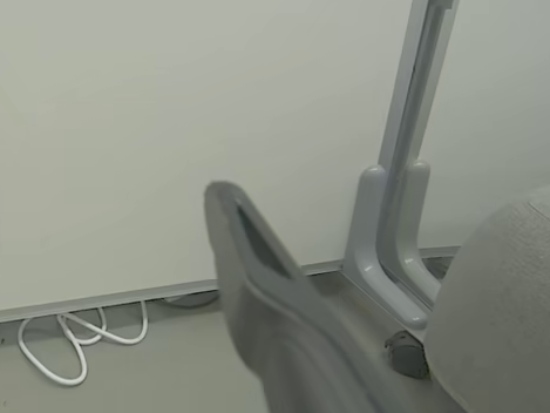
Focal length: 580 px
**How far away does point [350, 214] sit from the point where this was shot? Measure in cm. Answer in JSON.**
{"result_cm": 95.8}

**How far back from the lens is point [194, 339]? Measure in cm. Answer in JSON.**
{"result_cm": 88.8}

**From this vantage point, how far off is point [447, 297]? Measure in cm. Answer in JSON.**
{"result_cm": 71.8}

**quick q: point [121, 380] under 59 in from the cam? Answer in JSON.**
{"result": true}

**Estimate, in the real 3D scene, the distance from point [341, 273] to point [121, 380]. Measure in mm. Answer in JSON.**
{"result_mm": 470}

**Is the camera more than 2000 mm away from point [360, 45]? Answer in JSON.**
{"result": false}

